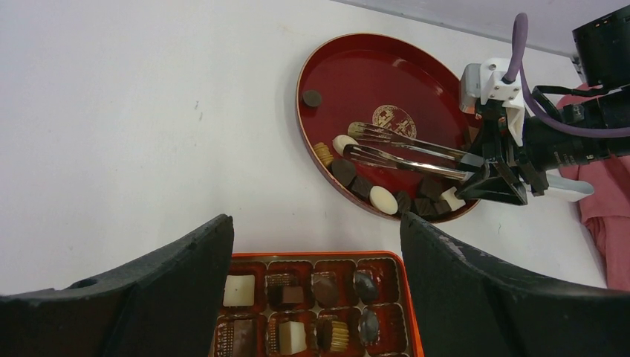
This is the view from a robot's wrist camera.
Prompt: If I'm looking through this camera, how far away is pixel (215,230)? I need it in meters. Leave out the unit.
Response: 0.121

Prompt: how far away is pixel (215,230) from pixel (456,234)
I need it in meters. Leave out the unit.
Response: 0.374

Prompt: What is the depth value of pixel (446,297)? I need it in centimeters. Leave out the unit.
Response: 9.5

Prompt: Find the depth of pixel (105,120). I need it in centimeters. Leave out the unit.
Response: 33.6

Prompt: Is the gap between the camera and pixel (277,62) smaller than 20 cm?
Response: No.

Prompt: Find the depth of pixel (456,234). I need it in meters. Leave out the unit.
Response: 0.420

